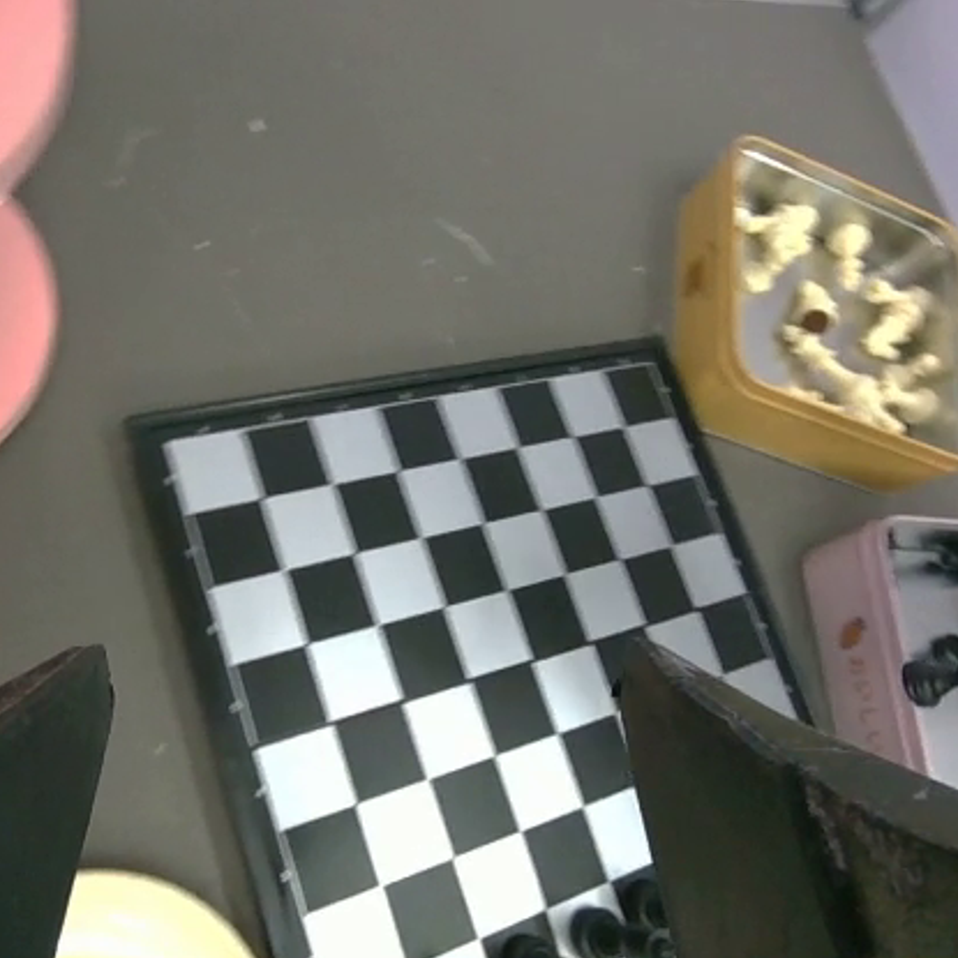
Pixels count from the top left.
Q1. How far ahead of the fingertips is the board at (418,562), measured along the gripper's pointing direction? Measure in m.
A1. about 0.194 m

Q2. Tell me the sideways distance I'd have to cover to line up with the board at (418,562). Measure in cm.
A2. right 2.7 cm

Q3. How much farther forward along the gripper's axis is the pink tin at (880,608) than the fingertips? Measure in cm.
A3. about 20.8 cm

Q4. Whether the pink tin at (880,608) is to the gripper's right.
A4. yes

